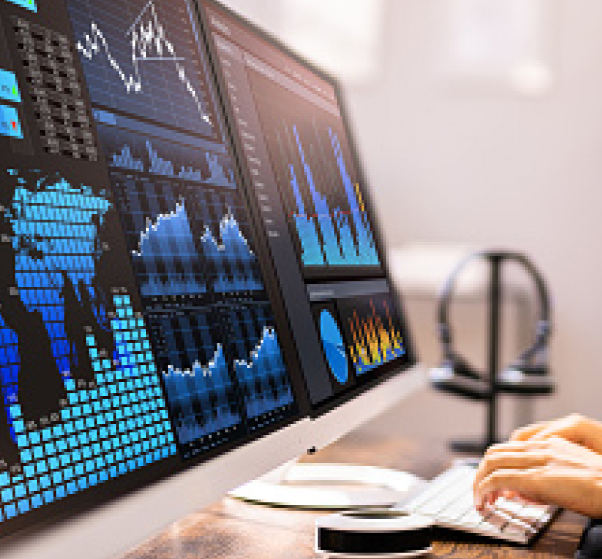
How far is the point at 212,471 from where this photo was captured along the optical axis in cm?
73

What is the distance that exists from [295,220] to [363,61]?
2917 millimetres

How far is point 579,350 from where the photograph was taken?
12.6 ft

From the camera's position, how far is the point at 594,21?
3.80 m

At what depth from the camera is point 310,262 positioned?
1025 millimetres

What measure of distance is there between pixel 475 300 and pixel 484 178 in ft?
2.34

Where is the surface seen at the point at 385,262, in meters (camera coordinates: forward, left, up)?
(1.38, -0.12, 0.02)

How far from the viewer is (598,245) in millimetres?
3787

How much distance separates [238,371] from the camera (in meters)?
0.81

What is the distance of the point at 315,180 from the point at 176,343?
0.46 metres

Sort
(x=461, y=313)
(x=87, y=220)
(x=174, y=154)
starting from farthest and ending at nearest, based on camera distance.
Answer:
(x=461, y=313) → (x=174, y=154) → (x=87, y=220)

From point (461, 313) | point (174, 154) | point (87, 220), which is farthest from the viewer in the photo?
point (461, 313)

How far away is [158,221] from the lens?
2.33 ft

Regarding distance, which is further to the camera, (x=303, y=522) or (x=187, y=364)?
(x=303, y=522)

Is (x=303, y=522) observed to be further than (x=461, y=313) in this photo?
No

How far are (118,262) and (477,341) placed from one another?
276cm

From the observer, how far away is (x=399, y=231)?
3.87m

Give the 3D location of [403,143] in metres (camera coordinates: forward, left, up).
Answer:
(3.84, -0.39, 0.52)

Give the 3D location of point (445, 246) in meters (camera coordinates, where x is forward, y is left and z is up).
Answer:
(3.83, -0.54, 0.12)

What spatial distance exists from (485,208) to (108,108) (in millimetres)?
3271

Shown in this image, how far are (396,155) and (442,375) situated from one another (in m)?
2.31

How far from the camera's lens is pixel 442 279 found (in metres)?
3.37
